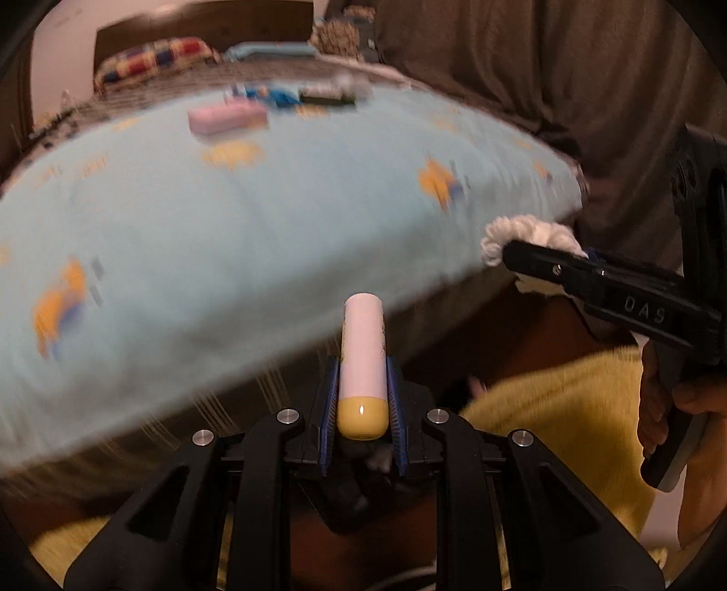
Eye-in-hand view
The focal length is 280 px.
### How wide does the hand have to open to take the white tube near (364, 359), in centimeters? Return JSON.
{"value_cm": 1.8}

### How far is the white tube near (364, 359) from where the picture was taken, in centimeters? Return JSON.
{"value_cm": 10.6}

